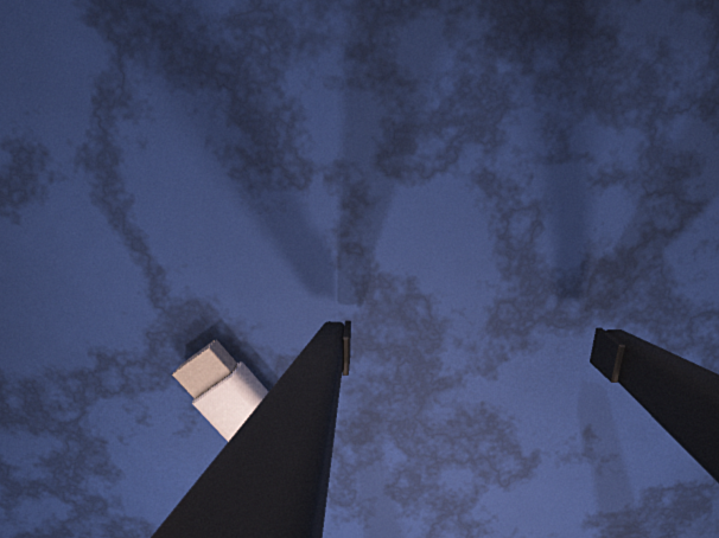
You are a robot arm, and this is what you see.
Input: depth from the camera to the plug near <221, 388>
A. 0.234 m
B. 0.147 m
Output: B.
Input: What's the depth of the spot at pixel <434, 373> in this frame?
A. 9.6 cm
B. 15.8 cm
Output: B.
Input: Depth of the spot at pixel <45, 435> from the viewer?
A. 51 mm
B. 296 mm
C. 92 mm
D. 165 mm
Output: D.
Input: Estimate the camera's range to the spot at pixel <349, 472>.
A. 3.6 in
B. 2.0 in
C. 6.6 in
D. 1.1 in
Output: C.
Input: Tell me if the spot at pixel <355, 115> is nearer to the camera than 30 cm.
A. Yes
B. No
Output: A.
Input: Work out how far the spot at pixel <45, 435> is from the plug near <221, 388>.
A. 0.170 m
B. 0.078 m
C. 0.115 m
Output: B.
